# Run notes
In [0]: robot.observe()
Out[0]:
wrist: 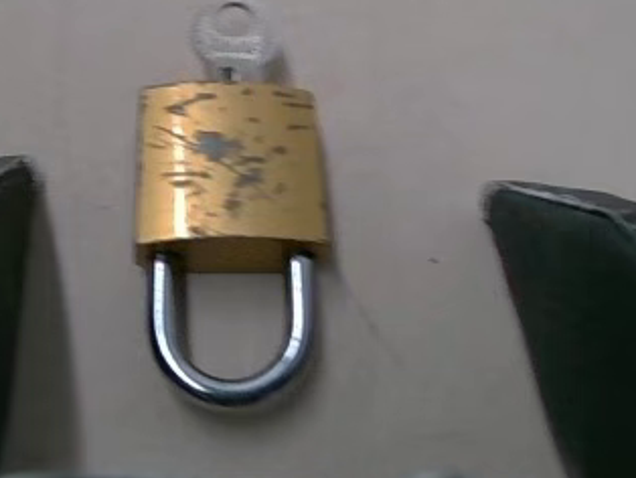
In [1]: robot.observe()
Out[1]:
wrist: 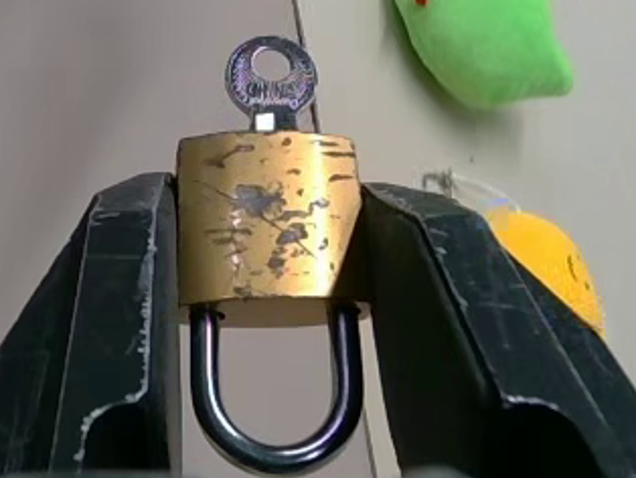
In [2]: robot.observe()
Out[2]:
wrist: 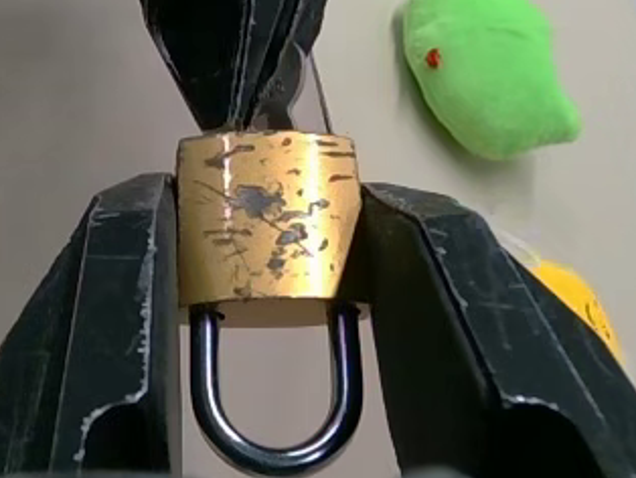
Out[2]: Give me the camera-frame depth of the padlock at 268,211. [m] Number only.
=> 0.094
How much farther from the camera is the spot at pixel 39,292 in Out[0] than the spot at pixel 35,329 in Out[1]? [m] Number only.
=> 0.026
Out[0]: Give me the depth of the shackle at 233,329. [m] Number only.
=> 0.098
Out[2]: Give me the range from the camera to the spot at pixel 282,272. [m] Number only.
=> 0.091
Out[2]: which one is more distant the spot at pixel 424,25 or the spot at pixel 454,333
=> spot at pixel 424,25
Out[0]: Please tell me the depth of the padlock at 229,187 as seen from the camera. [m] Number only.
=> 0.096
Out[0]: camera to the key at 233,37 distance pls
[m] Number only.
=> 0.113
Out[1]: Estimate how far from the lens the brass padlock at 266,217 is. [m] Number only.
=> 0.094
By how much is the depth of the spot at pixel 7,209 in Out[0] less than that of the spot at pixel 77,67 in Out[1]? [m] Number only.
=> 0.135
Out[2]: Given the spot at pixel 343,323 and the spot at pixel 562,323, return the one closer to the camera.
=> spot at pixel 562,323
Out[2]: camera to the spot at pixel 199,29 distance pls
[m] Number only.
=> 0.113
